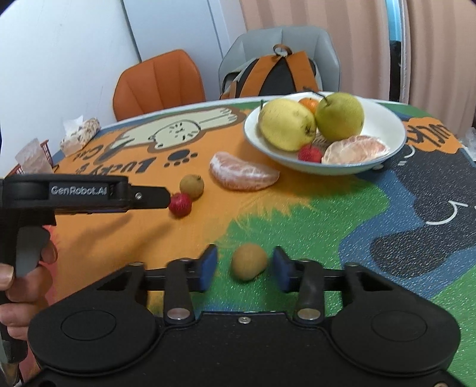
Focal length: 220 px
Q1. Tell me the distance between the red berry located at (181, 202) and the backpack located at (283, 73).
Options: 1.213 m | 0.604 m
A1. 0.604 m

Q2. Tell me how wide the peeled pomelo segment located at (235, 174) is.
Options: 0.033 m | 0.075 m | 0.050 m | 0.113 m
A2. 0.033 m

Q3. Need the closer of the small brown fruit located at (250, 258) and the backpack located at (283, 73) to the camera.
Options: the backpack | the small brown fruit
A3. the small brown fruit

